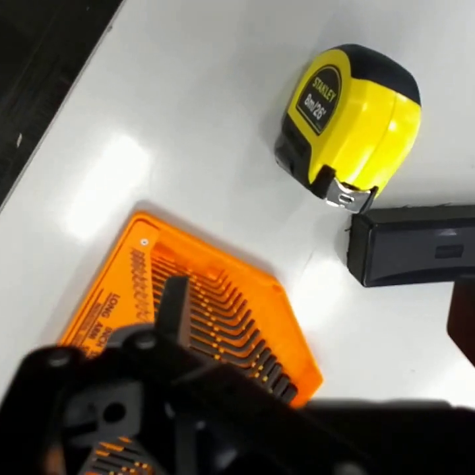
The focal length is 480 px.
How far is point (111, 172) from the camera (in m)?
0.30
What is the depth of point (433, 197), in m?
0.34
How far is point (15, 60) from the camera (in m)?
1.25
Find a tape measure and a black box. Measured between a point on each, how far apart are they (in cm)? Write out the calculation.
Tape measure: pixel (350, 124), depth ≈ 23.2 cm
Black box: pixel (429, 243), depth ≈ 32.4 cm
Gap across the image ≈ 9.6 cm
Depth gap = 32.4 - 23.2 = 9.2 cm
Distance = √(gap across the image² + depth gap²) = √(9.6² + 9.2²) = 13.3 cm
